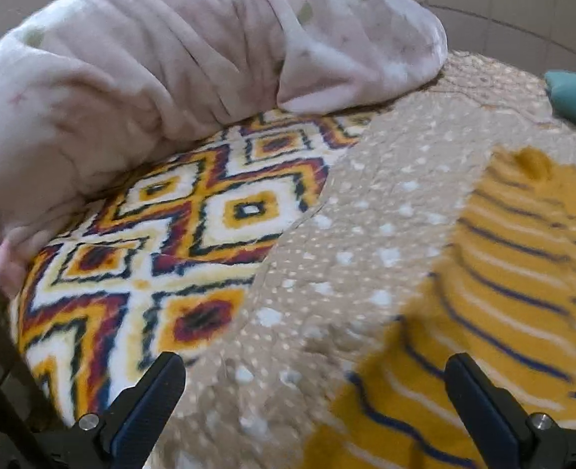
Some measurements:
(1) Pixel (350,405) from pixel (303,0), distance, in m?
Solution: About 0.459 metres
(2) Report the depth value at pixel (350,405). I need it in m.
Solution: About 0.133 metres
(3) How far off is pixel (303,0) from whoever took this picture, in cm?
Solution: About 33.9 centimetres
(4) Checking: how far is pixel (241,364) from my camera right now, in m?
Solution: About 0.155 metres
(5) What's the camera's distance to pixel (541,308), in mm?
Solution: About 153 millimetres
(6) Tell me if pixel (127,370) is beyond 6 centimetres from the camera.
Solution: Yes
